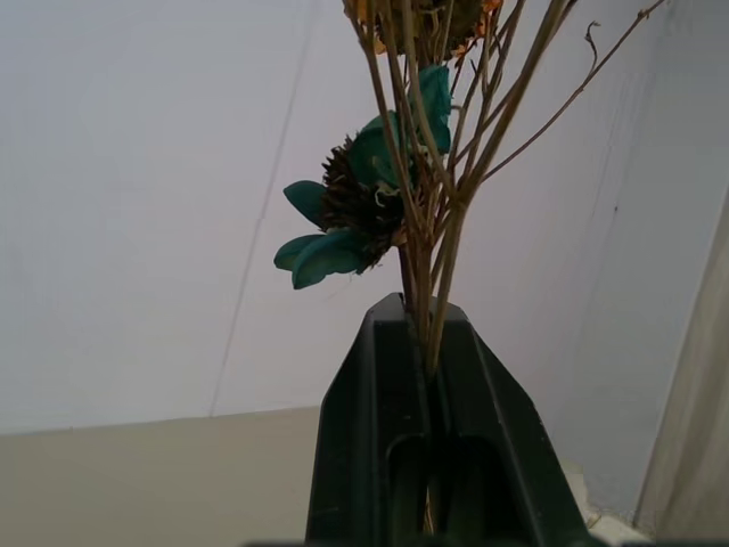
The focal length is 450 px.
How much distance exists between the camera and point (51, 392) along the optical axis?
452 millimetres

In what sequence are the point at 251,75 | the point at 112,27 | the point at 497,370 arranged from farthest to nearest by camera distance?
the point at 251,75 > the point at 112,27 > the point at 497,370

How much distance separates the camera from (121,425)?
20.56 inches

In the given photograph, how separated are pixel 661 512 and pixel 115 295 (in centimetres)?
141.1

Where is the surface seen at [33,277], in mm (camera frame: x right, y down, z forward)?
(-314, 0, 417)

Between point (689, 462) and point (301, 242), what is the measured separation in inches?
56.84

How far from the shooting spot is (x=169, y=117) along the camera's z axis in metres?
0.470

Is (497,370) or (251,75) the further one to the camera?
(251,75)

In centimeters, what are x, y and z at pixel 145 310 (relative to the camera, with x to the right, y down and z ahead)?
(-24.9, 3.7, 50.2)

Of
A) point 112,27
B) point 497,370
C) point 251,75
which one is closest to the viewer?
point 497,370

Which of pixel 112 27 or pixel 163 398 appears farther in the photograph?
pixel 163 398

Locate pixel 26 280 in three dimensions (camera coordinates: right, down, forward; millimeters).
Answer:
(-319, 3, 414)

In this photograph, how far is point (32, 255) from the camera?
413 mm

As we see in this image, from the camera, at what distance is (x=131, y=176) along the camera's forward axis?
45.8 centimetres

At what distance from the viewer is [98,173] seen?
43.6 centimetres

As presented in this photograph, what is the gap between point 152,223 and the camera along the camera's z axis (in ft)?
1.589

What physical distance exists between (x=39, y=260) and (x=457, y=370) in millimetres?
477

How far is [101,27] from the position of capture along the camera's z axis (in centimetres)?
40.9

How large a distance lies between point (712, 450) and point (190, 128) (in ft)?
4.557

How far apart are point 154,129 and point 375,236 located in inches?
18.12

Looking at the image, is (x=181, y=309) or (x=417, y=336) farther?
(x=181, y=309)

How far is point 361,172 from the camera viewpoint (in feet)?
0.288

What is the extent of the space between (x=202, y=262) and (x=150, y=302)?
7.4 centimetres
